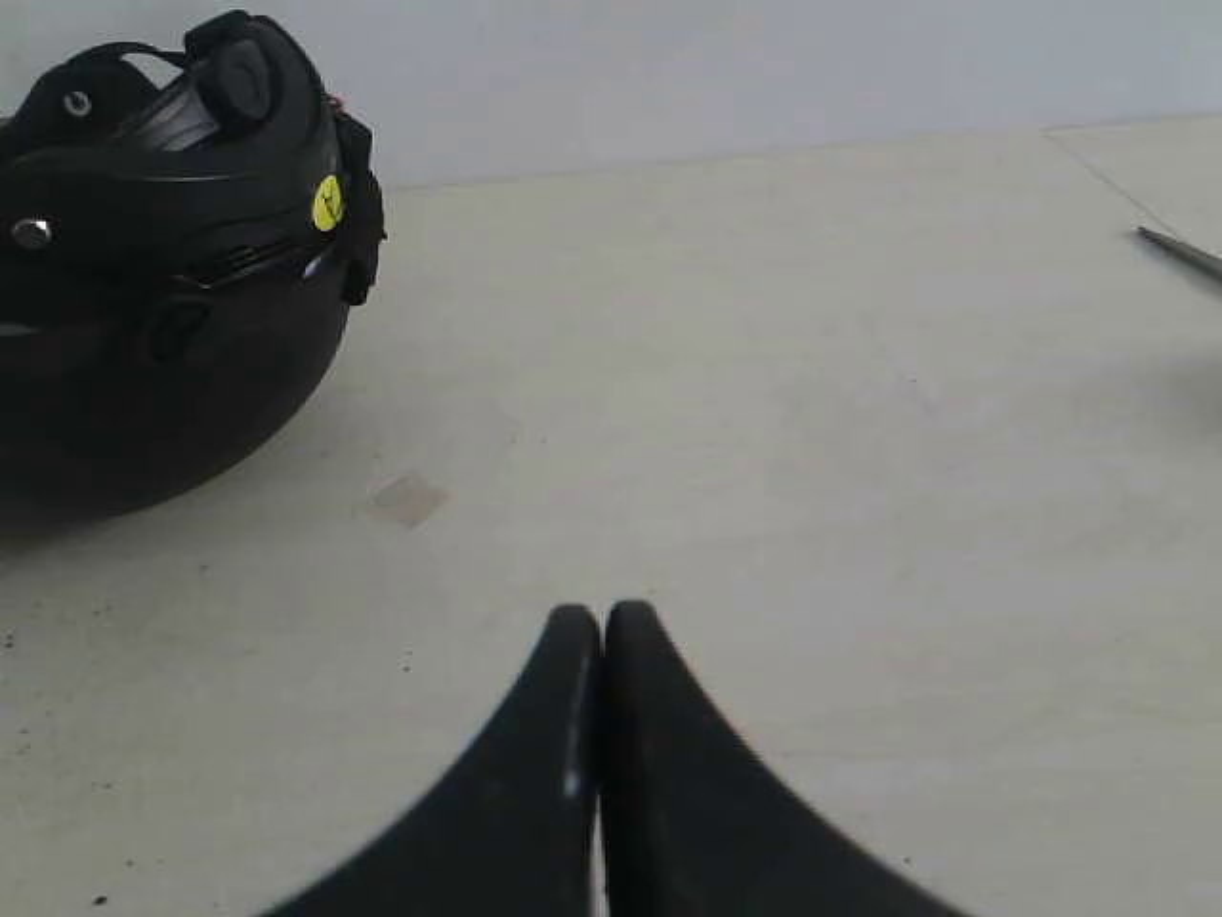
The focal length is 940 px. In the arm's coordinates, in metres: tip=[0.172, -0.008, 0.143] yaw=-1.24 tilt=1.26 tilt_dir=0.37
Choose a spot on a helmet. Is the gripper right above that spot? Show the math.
Helmet: pixel (163, 289)
Where the gripper would land: below the picture
Offset right in the picture: about -0.142 m
Offset up in the picture: about 0.184 m
Picture right, in the arm's axes = (cos(yaw), sin(yaw)) = (cos(-1.24), sin(-1.24)) = (0.325, -0.946)
Picture up, in the arm's axes = (-sin(yaw), cos(yaw)) = (0.946, 0.325)
Move = offset right * picture right + offset up * picture up = -0.142 * (0.325, -0.946) + 0.184 * (0.946, 0.325) = (0.128, 0.194) m
Goal = tip + move = (0.172, -0.008) + (0.128, 0.194) = (0.300, 0.186) m
Length of the move = sqrt(0.128^2 + 0.194^2) = 0.232 m
Lined up (within 0.02 m)? 0.232 >= 0.02, so no
